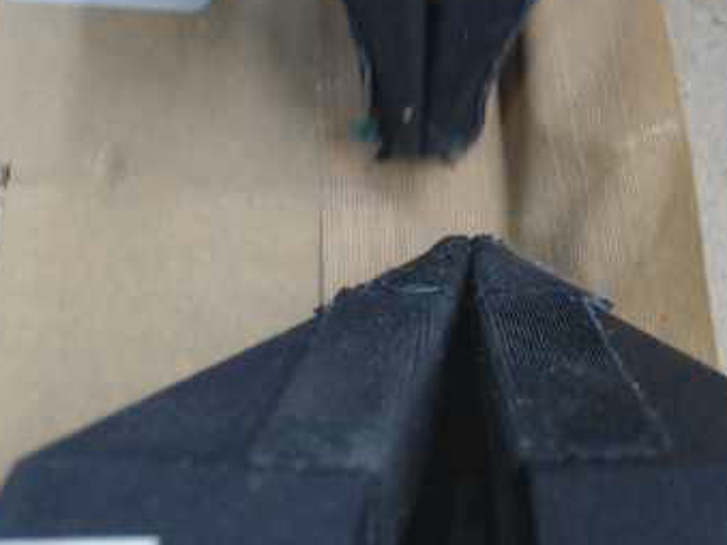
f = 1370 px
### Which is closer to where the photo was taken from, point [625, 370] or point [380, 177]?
point [625, 370]

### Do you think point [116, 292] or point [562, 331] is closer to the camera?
point [562, 331]

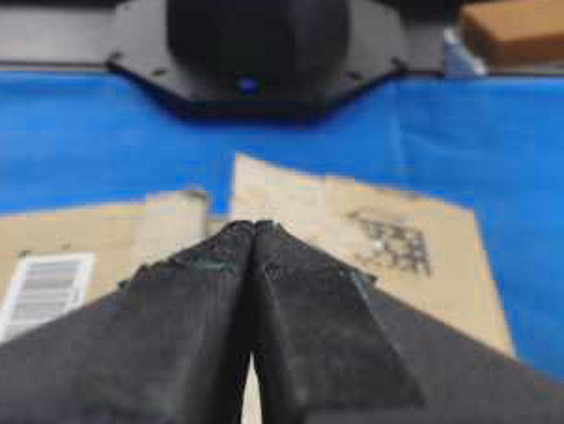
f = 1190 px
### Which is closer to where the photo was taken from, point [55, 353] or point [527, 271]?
point [55, 353]

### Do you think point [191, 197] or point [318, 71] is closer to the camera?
point [191, 197]

